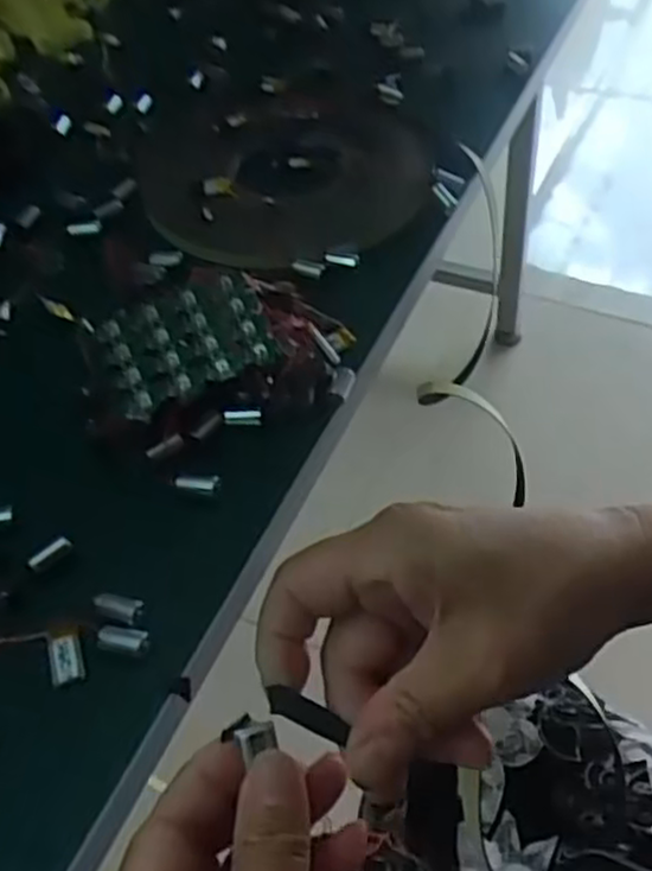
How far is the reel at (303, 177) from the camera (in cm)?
57.8
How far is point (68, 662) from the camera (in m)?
0.348
